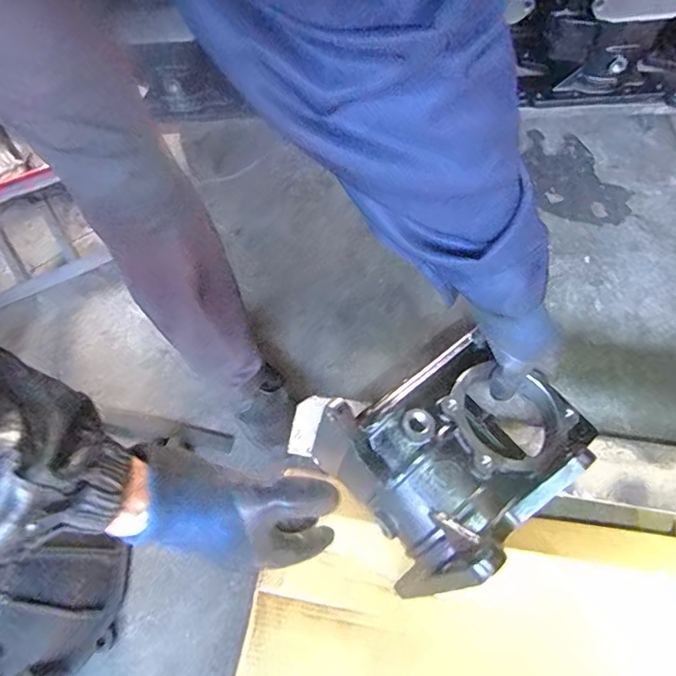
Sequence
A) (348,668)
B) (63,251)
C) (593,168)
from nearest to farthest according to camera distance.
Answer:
1. (348,668)
2. (63,251)
3. (593,168)

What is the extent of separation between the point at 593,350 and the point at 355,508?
0.543 meters

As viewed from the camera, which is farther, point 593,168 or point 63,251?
point 593,168

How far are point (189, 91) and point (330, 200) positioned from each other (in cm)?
32.9

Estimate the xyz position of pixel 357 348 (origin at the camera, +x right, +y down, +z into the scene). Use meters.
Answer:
(0.035, 0.019, 0.899)

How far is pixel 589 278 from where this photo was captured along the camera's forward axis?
944mm

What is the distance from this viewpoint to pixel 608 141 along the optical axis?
1.091 meters

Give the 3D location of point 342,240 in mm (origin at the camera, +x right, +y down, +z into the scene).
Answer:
(9, -195, 996)

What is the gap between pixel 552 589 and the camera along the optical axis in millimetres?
598

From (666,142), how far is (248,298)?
980 millimetres

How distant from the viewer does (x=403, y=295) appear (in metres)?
0.941

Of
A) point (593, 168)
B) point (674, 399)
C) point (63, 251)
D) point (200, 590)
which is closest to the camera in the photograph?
point (200, 590)

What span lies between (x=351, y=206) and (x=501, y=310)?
666 mm

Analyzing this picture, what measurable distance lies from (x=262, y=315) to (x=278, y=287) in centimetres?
7.6

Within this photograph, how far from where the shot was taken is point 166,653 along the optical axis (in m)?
0.687

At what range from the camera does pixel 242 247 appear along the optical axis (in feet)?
3.283

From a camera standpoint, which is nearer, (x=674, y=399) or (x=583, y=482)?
(x=583, y=482)

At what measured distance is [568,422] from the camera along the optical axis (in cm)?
48.3

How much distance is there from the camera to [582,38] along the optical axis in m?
0.881

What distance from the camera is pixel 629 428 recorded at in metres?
0.810

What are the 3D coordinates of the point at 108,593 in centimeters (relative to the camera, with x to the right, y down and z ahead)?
(-32.9, 36.6, 71.1)

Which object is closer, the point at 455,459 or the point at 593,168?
the point at 455,459

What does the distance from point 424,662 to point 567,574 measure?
0.205 m
